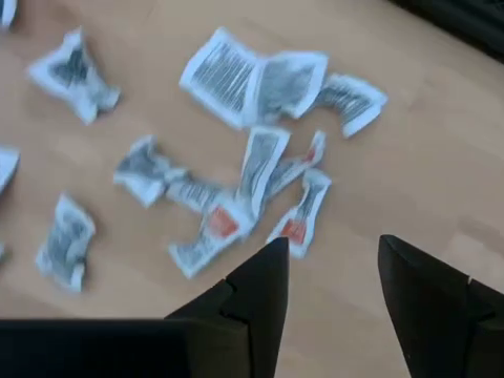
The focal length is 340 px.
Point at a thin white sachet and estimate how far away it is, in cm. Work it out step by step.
Pixel: (63, 72)
Endpoints: (54, 51), (97, 116)
Apparent size = sqrt((97 - 54)^2 + (116 - 51)^2) = 78 px
Real size ≈ 5.4 cm
Distance from the camera = focal length * real size / apparent size = 340 * 5.4 / 78 = 23.5 cm
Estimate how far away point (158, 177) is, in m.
0.22
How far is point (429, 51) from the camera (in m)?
0.24
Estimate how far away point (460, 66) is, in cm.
24.1
